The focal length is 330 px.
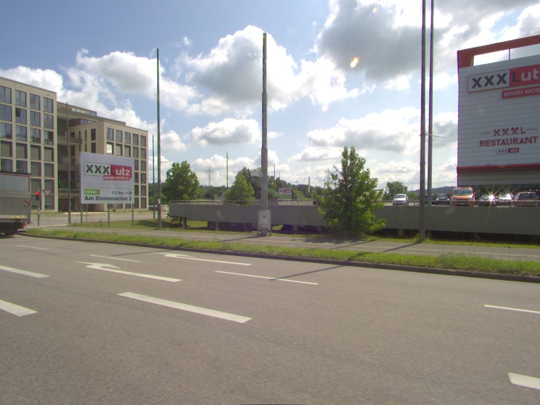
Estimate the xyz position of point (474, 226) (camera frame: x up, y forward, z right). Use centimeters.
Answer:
(-117, 1698, 1048)

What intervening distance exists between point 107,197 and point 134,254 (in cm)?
2078

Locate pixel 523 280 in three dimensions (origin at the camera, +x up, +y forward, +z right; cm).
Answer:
(-167, 729, 561)

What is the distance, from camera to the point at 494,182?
60.2 meters

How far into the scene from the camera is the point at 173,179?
43.4 m

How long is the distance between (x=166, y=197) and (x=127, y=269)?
37.8 meters

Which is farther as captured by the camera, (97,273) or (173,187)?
(173,187)

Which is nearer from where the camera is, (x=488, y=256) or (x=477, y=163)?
(x=488, y=256)

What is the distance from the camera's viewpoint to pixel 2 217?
19.1 meters

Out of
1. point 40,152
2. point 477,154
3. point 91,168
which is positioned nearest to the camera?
point 91,168

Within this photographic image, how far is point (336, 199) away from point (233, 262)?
7675mm

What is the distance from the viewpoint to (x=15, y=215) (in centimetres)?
1951

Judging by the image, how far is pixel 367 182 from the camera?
15313 millimetres

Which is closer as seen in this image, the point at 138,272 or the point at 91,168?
the point at 138,272

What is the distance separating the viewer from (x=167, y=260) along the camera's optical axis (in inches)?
414

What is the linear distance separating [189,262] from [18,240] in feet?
40.8

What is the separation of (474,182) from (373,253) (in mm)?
62412

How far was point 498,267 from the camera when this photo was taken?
7867mm

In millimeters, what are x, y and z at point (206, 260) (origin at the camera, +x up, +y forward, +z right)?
(-1760, 10346, -1992)

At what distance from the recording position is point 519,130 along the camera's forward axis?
58.4m

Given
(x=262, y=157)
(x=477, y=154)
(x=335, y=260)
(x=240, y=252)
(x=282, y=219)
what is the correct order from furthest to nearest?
(x=477, y=154)
(x=282, y=219)
(x=262, y=157)
(x=240, y=252)
(x=335, y=260)

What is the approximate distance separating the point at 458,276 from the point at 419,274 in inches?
33.4

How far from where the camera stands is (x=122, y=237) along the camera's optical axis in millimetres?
16204
